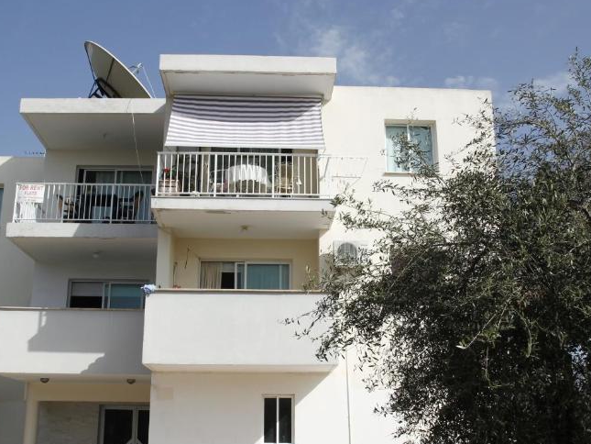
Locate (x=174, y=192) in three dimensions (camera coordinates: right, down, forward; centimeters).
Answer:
(-261, -64, 1549)

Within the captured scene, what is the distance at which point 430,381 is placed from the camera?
6.91m

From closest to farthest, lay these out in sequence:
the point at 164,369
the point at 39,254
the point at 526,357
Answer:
the point at 526,357 → the point at 164,369 → the point at 39,254

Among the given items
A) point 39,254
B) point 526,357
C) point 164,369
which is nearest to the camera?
point 526,357

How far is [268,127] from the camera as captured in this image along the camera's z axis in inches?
648

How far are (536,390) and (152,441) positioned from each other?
420 inches

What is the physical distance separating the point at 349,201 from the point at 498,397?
2944 millimetres

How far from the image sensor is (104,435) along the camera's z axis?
57.8 ft

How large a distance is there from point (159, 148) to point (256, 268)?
13.7 feet

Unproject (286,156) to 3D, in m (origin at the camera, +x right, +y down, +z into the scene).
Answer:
(-0.20, -1.45, 15.96)

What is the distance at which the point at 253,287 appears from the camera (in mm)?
16606

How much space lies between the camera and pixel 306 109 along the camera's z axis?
16659 mm

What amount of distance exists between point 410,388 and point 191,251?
10261mm

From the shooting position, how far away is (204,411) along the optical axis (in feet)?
49.3

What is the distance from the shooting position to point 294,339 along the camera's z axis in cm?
1436

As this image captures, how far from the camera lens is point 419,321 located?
6669 mm

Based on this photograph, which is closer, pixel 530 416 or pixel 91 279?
pixel 530 416

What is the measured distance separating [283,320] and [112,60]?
8.48 meters

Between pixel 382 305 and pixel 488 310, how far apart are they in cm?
139

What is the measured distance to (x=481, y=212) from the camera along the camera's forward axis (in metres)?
6.26

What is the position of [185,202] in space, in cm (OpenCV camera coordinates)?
(-230, -41, 1501)

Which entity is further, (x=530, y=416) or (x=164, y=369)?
(x=164, y=369)

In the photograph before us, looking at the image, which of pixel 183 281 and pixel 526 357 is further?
pixel 183 281
